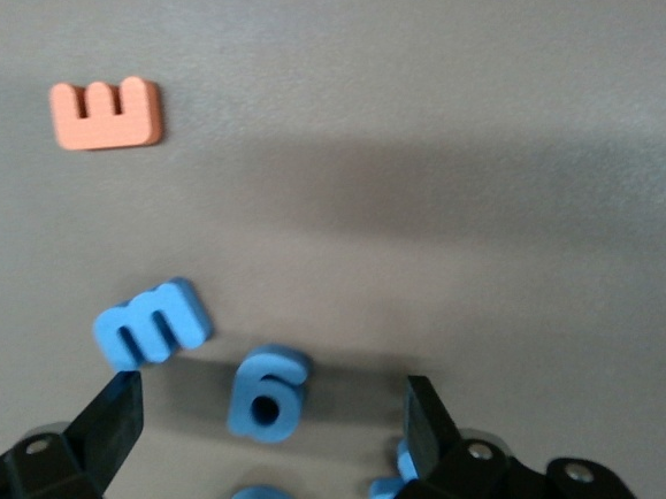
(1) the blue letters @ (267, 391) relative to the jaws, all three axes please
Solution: Left by 0.1 centimeters / up by 0.9 centimeters / back by 1.5 centimeters.
